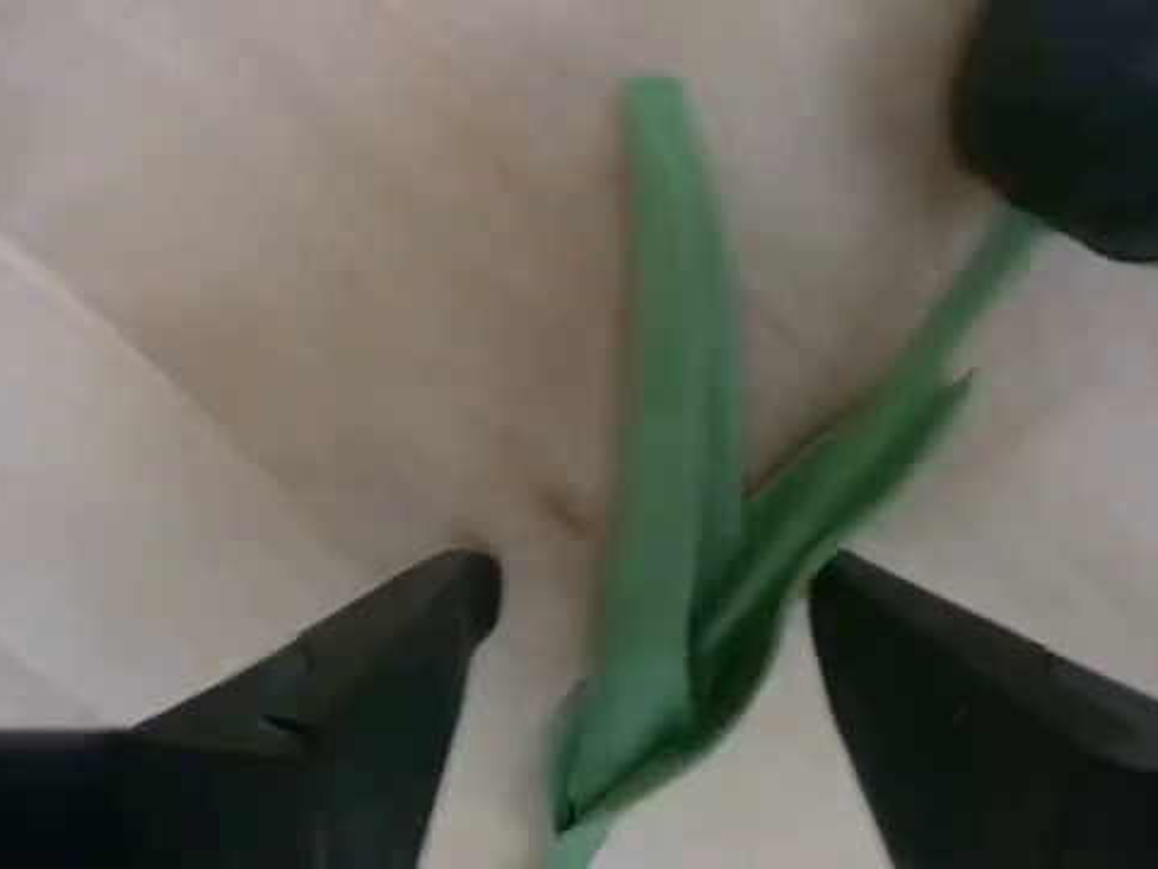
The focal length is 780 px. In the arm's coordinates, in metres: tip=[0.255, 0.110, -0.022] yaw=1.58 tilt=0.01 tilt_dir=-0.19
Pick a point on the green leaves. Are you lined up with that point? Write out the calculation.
Green leaves: pixel (700, 556)
Where the gripper would land: (644, 570)
Gap right in the image: about 0.005 m
Gap up in the image: about 0.010 m
Image right, in the arm's axes = (cos(yaw), sin(yaw)) = (cos(1.58), sin(1.58)) = (-0.009, 1.000)
Image up, in the arm's axes = (-sin(yaw), cos(yaw)) = (-1.000, -0.009)
Move = gap right * image right + gap up * image up = 0.005 * (-0.009, 1.000) + 0.010 * (-1.000, -0.009) = (-0.010, 0.005) m
Target = tip + move = (0.255, 0.110) + (-0.010, 0.005) = (0.245, 0.115) m
Length of the move = sqrt((-0.010)^2 + 0.005^2) = 0.011 m
Lined up (within 0.02 m)? 0.011 < 0.02, so yes
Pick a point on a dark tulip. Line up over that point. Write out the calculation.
Dark tulip: pixel (1123, 109)
Where the gripper would land: (644, 570)
Gap right in the image: about 0.041 m
Gap up in the image: about 0.060 m
Image right, in the arm's axes = (cos(yaw), sin(yaw)) = (cos(1.58), sin(1.58)) = (-0.009, 1.000)
Image up, in the arm's axes = (-sin(yaw), cos(yaw)) = (-1.000, -0.009)
Move = gap right * image right + gap up * image up = 0.041 * (-0.009, 1.000) + 0.060 * (-1.000, -0.009) = (-0.060, 0.040) m
Target = tip + move = (0.255, 0.110) + (-0.060, 0.040) = (0.195, 0.150) m
Length of the move = sqrt((-0.060)^2 + 0.040^2) = 0.072 m
Lined up before moving (within 0.02 m)? 0.072 >= 0.02, so no
